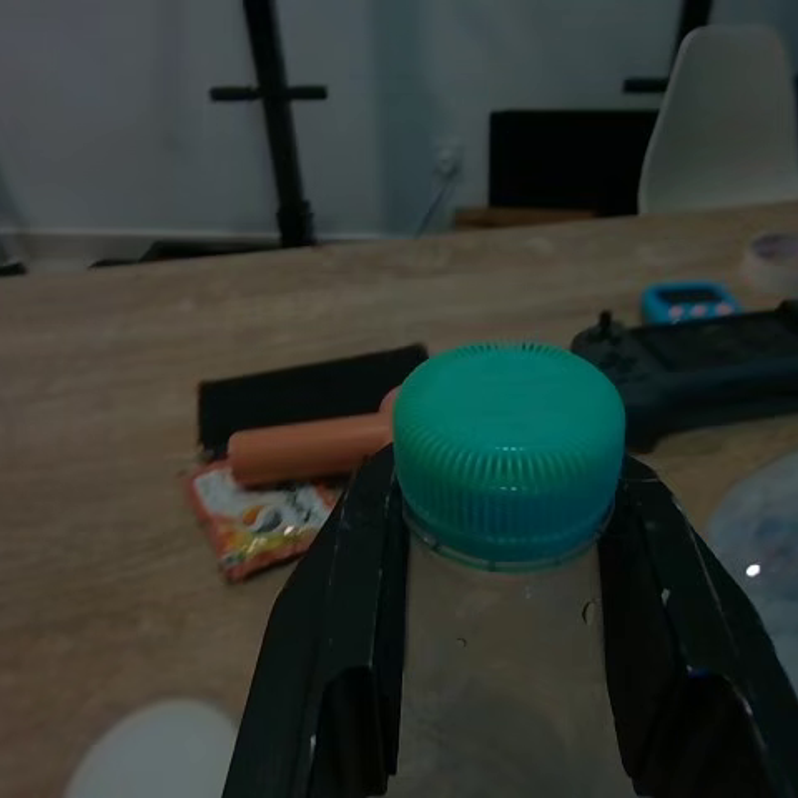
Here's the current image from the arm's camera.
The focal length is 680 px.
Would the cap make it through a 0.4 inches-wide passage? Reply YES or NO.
NO

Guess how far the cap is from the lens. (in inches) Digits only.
2.9

